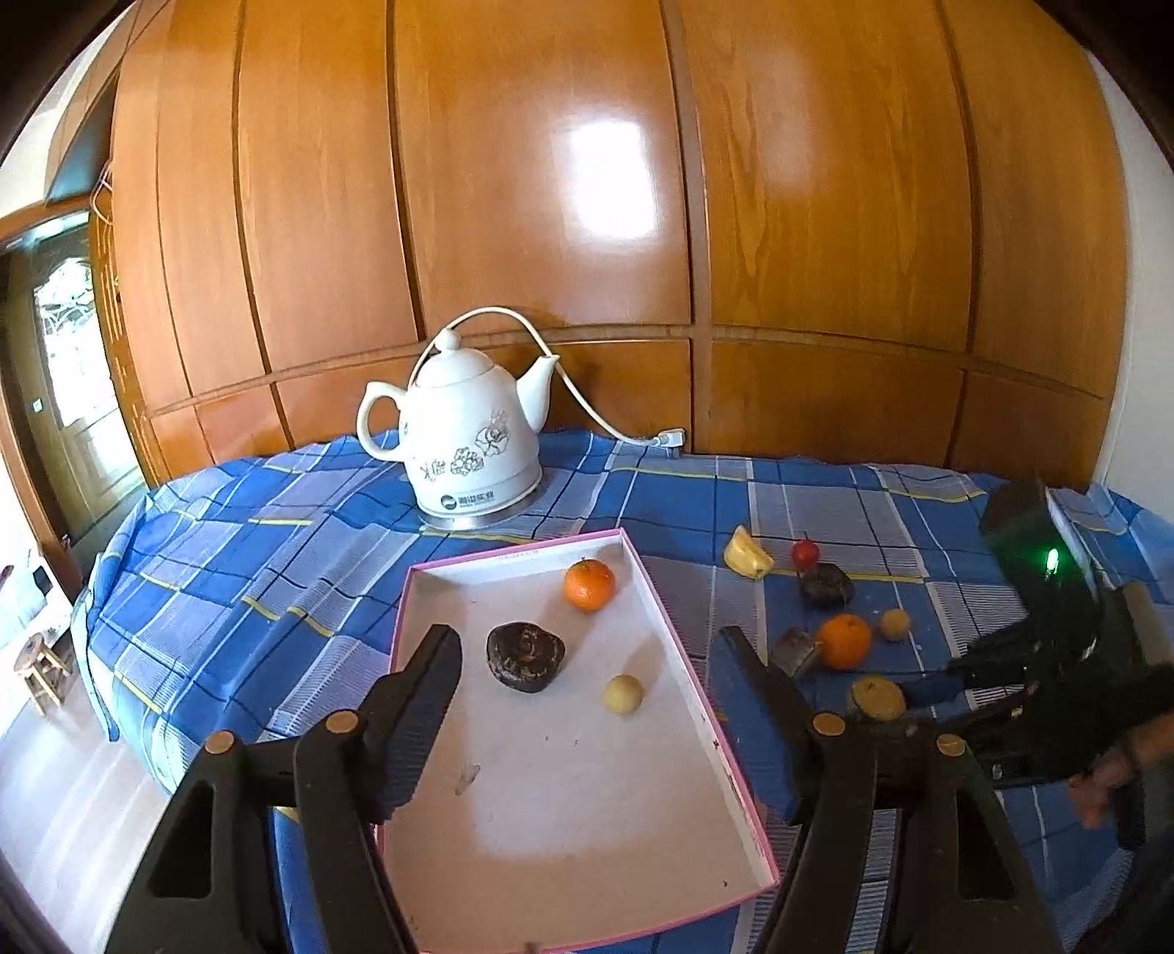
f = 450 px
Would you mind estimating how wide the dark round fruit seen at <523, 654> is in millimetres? It measures about 49 millimetres.
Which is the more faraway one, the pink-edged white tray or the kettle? Probably the kettle.
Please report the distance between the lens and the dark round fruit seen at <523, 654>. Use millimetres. Somewhere near 276 millimetres.
